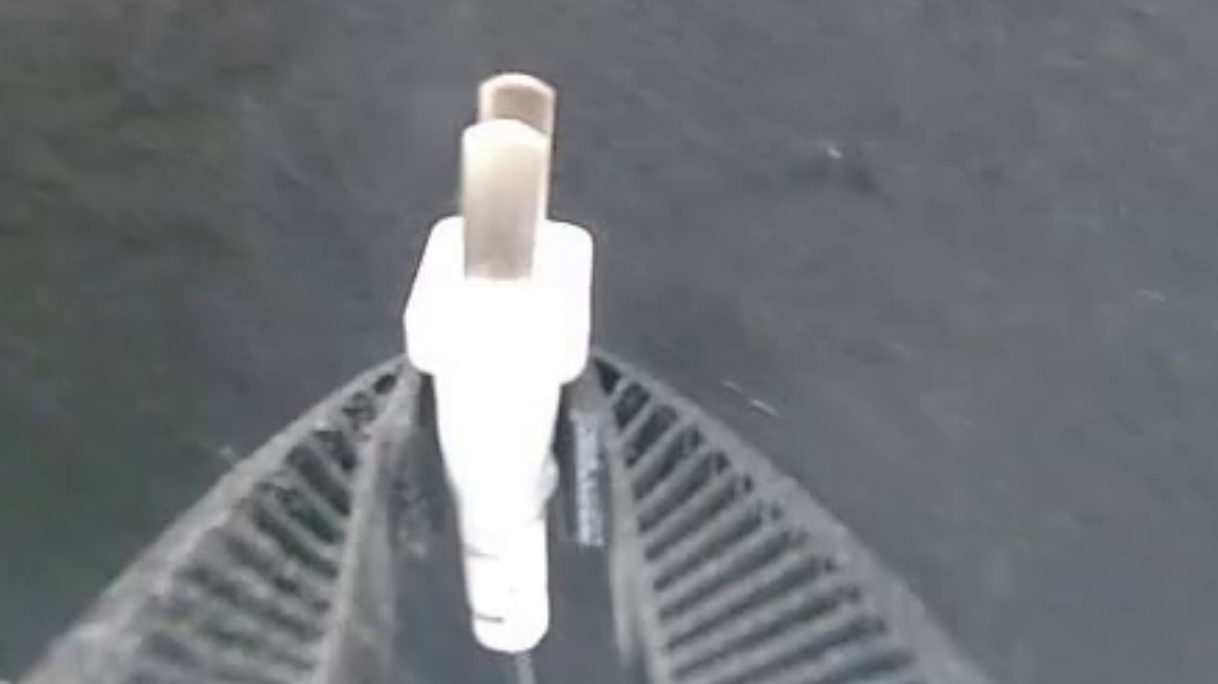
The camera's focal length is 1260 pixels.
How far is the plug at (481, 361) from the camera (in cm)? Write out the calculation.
Physical size ≈ 1.5 cm
Endpoints: (410, 358), (585, 367)
Size in pixels = √((585 − 410)² + (367 − 358)²) = 175 px
Depth = focal length × physical size / size in pixels = 1260 × 1.5 / 175 = 10.8 cm
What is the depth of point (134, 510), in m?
0.15
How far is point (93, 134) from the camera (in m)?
0.16
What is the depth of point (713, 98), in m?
0.18
